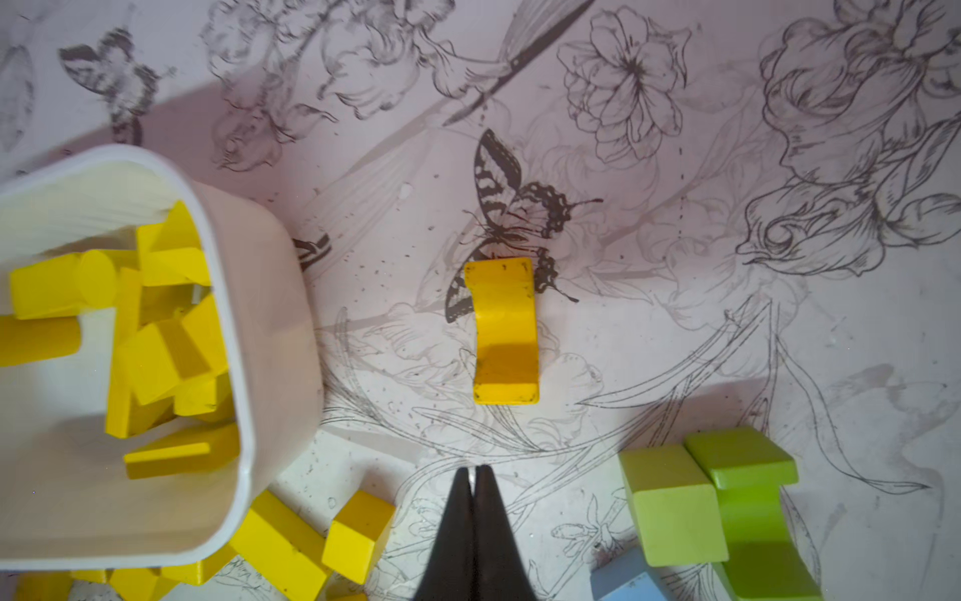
end effector aim correction toward the white tub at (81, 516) ... left 21.5 centimeters; down 9.7 centimeters
the yellow slab at (195, 449) depth along approach from the jaw tips ... 6.1 centimeters
gripper move toward the yellow arch block at (498, 280) ... right 1.0 centimeters; up 2.8 centimeters; forward 7.0 centimeters
